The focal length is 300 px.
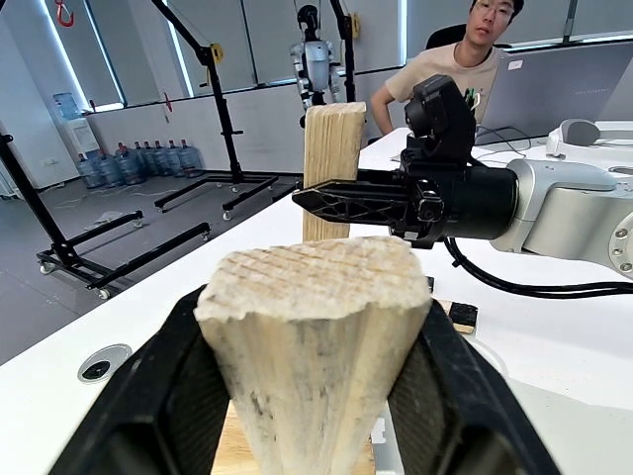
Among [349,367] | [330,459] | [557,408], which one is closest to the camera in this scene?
[349,367]

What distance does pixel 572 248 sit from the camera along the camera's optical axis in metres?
0.190

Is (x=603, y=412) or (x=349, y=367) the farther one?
(x=603, y=412)

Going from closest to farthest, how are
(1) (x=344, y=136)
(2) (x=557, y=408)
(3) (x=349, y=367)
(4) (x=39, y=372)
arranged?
(3) (x=349, y=367) → (1) (x=344, y=136) → (2) (x=557, y=408) → (4) (x=39, y=372)

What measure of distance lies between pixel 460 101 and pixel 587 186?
93 millimetres

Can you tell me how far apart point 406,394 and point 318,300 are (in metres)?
0.031

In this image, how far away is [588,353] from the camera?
0.296 m

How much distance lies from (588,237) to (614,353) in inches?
7.71

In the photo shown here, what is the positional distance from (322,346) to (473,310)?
34.9cm

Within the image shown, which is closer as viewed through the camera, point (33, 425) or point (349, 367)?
point (349, 367)

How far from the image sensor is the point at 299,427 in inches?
3.13

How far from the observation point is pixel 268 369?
0.067m

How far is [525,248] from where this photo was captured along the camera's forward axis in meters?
0.205

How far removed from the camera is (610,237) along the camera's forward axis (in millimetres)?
182

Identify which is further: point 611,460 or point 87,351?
point 87,351

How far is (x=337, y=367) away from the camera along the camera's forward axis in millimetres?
66

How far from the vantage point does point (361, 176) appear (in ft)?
0.687

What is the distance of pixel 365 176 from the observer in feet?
0.689

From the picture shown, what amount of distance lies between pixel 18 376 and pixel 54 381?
6.0 centimetres

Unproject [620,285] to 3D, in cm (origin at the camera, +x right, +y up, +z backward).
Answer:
(21.5, -1.9, -21.1)

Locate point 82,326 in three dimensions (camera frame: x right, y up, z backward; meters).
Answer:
(-0.339, -0.098, -0.434)

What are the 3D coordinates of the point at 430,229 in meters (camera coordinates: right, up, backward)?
(0.076, 0.020, -0.200)

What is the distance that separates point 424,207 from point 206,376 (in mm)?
157
